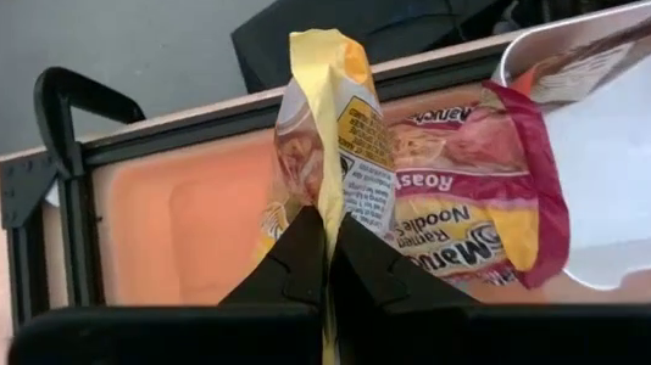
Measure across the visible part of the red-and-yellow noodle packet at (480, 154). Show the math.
Physical size: about 10.2 cm
Edges: (476, 277), (483, 85)
Size in pixels = sqrt((483 - 476)^2 + (277 - 85)^2) = 192 px
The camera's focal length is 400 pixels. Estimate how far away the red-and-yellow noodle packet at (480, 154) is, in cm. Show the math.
Depth = focal length * physical size / size in pixels = 400 * 10.2 / 192 = 21.2 cm
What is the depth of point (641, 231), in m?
0.25
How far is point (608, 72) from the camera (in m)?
0.20
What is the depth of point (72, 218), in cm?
32.2
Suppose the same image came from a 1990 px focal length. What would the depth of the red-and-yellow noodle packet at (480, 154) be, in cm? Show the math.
Depth = focal length * physical size / size in pixels = 1990 * 10.2 / 192 = 105.7 cm
